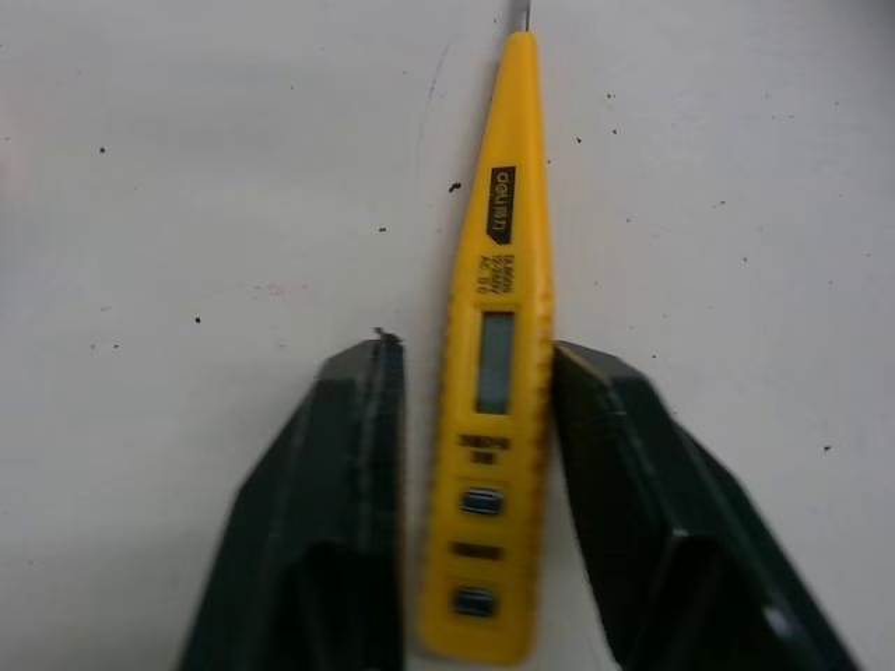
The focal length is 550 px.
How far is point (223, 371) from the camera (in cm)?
10.1
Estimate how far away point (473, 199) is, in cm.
10.5
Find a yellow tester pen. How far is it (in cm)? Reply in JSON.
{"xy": [483, 548], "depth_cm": 8.6}
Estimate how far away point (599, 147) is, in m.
0.11
